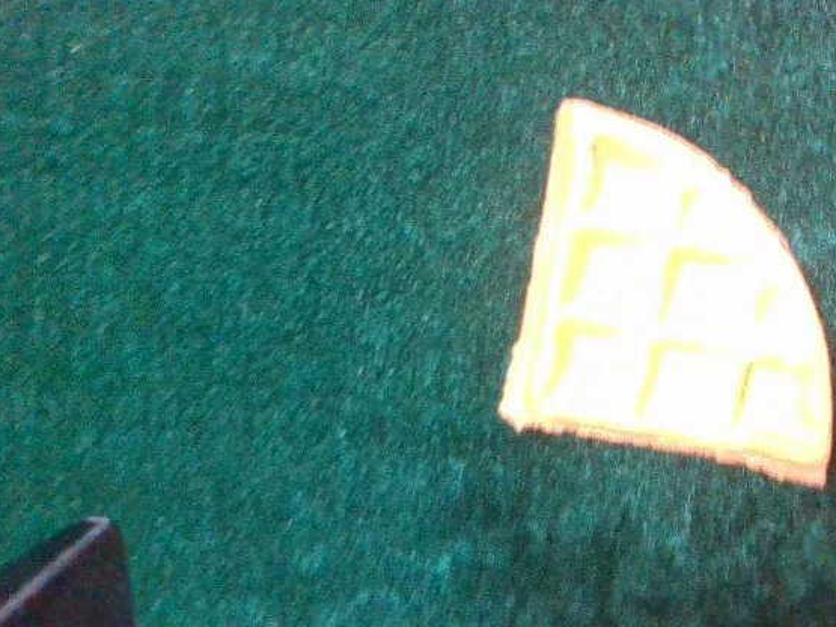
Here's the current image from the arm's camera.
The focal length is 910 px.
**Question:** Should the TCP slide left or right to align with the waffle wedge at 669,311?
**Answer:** right

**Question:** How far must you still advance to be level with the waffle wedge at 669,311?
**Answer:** 11.0 cm

